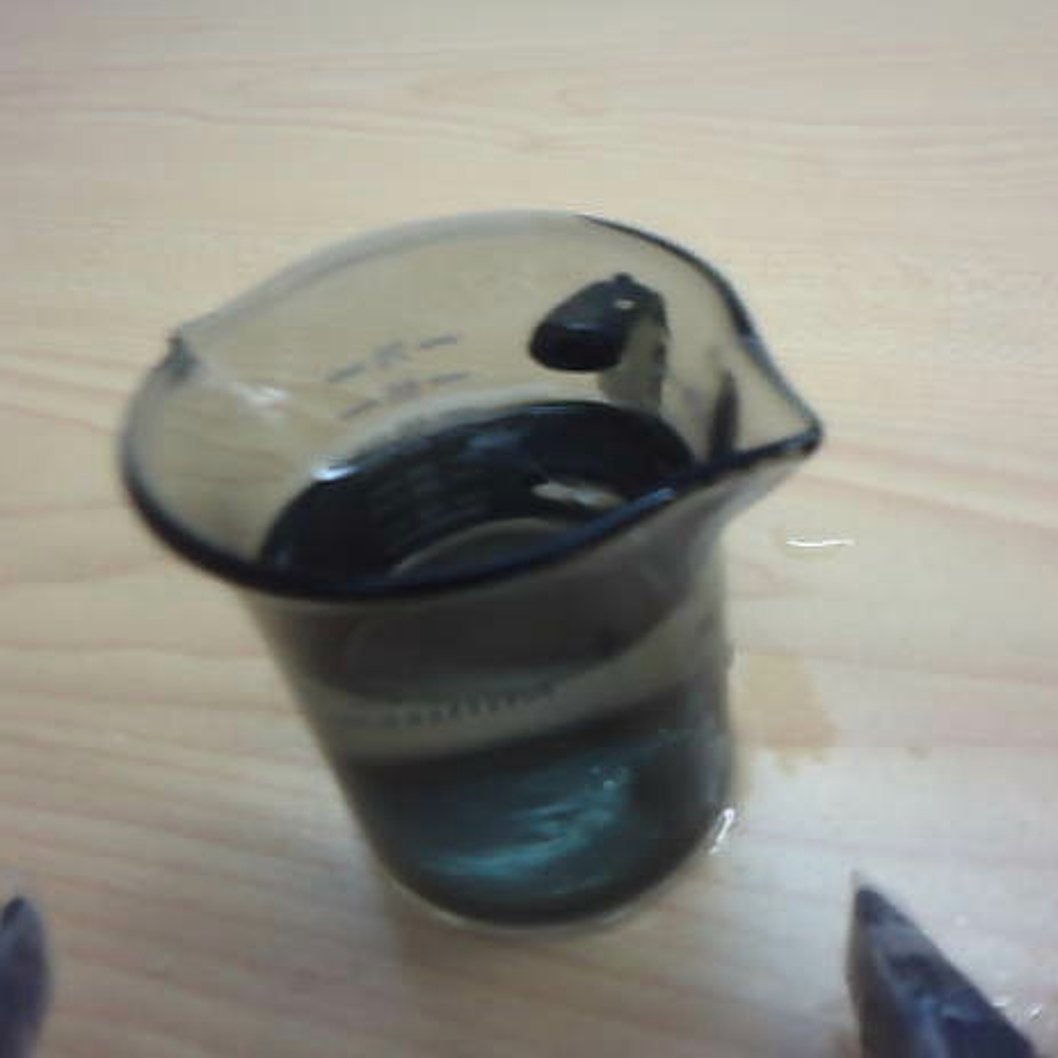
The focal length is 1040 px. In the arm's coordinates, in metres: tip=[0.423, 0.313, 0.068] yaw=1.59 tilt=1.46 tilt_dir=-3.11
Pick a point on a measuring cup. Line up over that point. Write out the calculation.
Measuring cup: pixel (467, 446)
Spot straight below the gripper: (495, 1046)
Gap right in the image ≈ 0.001 m
Gap up in the image ≈ 0.053 m
Image right, in the arm's axes = (cos(yaw), sin(yaw)) = (cos(1.59), sin(1.59)) = (-0.019, 1.000)
Image up, in the arm's axes = (-sin(yaw), cos(yaw)) = (-1.000, -0.019)
Move = gap right · image right + gap up · image up = 0.001 · (-0.019, 1.000) + 0.053 · (-1.000, -0.019) = (-0.053, 0.000) m
Goal = tip + move = (0.423, 0.313) + (-0.053, 0.000) = (0.370, 0.313) m
Length of the move = √((-0.053)² + 0.000²) = 0.053 m
Lined up before moving (within 0.02 m)? 0.053 ≥ 0.02, so no
